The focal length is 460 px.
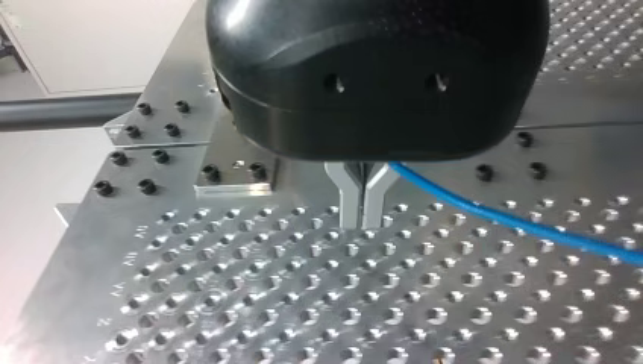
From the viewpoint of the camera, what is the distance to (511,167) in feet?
0.923

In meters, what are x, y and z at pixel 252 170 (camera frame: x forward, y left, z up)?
(0.289, 0.047, 0.016)

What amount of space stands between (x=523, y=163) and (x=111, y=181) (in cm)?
26.6

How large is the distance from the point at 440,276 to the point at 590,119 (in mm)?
168

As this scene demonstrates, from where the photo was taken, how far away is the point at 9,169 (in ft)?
4.841

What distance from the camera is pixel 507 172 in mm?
279

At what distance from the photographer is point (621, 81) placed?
334 millimetres

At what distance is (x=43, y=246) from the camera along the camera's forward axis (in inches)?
48.03

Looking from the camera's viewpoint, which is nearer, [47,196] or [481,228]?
[481,228]

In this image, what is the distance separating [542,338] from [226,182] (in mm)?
193

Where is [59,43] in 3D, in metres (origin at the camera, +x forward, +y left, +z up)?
(1.572, 0.908, 0.522)

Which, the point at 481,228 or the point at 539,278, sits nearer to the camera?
the point at 539,278

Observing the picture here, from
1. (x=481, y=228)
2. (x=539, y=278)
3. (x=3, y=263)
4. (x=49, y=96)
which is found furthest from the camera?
(x=49, y=96)

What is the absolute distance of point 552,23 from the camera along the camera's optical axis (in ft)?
1.330

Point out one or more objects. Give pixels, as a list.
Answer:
- blue cable (523, 228)

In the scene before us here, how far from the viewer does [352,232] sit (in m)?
0.257

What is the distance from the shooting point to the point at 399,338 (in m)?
0.210

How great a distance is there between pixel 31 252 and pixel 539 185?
4.292 ft
